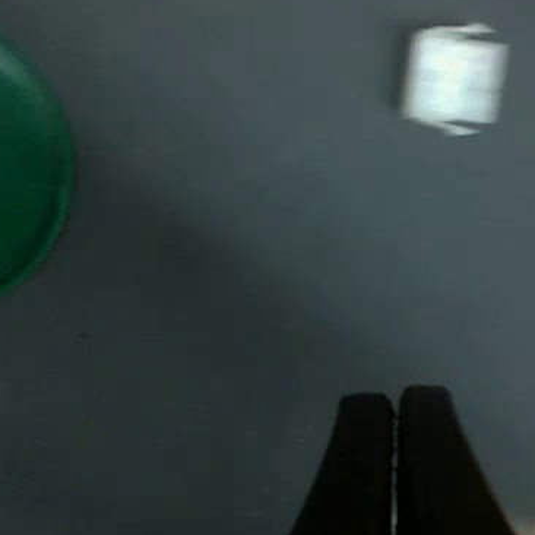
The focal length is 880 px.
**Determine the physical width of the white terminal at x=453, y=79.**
Probably around 30 millimeters.

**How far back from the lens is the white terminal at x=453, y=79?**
It's roughly 251 millimeters from the lens.

